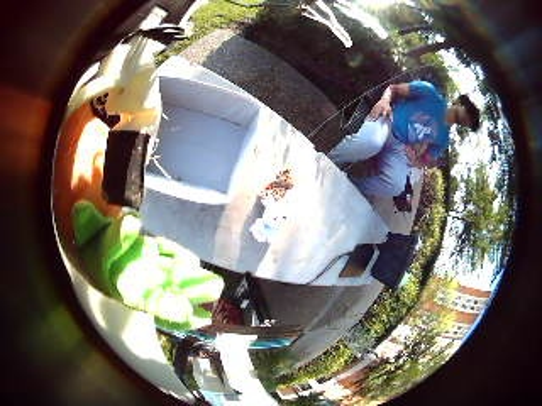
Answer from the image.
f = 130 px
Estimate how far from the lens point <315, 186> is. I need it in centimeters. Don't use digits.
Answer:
Fifty-three centimetres
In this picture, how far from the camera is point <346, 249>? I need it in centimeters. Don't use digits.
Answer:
Sixty-five centimetres
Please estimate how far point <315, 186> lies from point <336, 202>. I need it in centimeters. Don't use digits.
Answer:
Fifteen centimetres
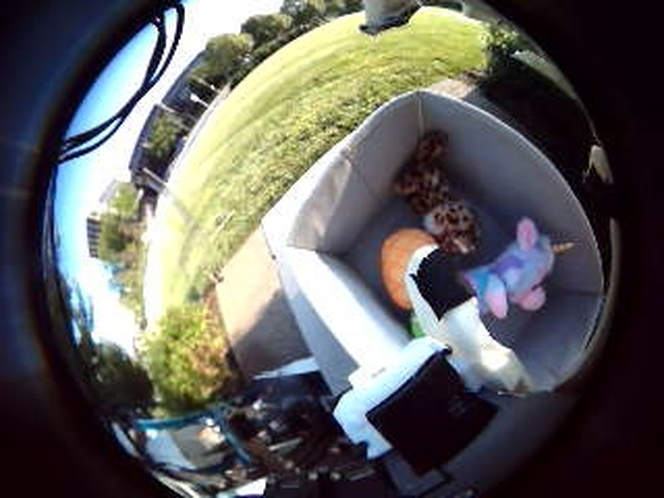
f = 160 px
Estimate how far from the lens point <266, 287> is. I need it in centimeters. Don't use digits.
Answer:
One hundred fifteen centimetres
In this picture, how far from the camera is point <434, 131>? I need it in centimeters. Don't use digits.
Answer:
Fourteen centimetres
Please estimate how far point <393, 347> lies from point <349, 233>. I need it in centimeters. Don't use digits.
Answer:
Sixteen centimetres
